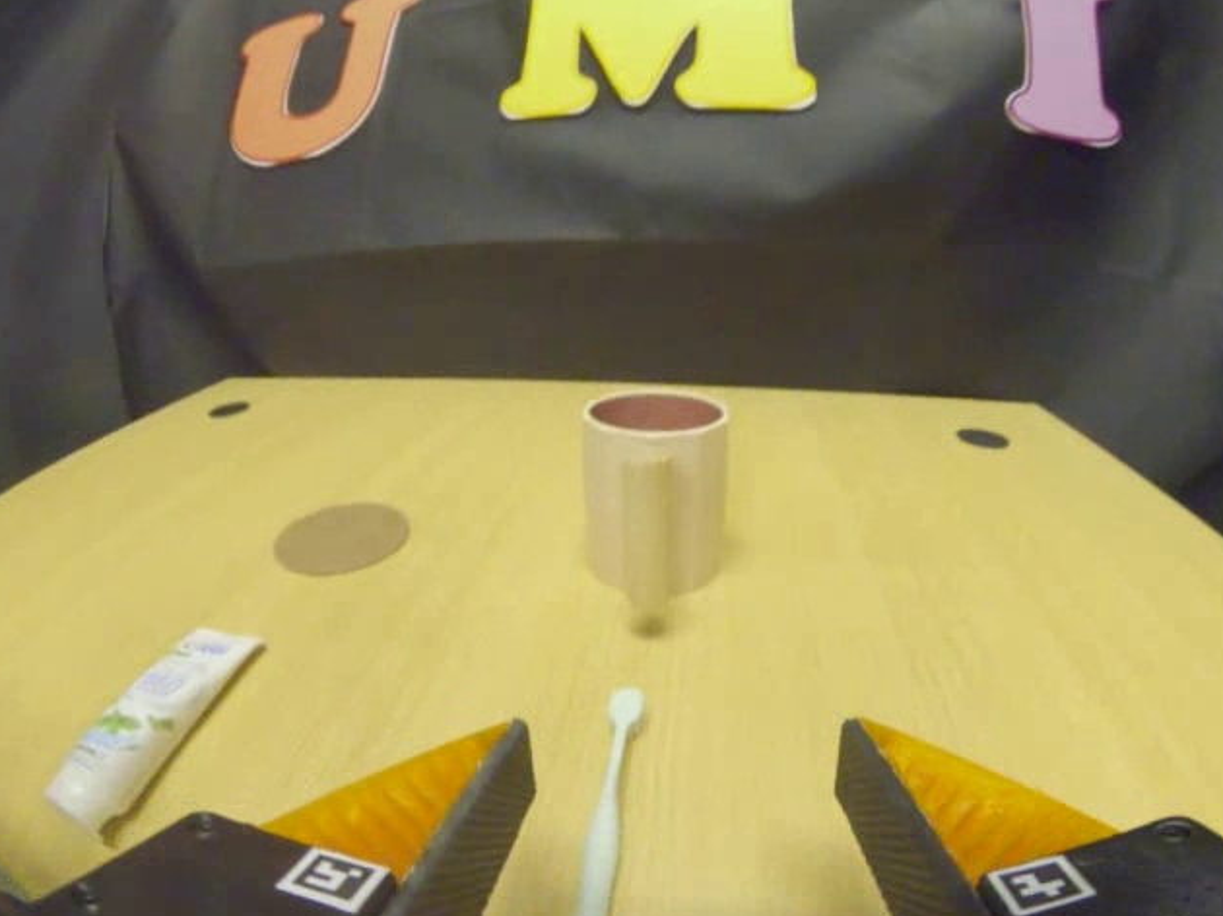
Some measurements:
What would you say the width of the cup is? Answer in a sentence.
To grasp the cup, the gripper must open about 7.0 cm.
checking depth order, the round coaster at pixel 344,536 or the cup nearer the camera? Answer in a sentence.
In the depth comparison of the round coaster at pixel 344,536 and the cup, the closer one is the cup.
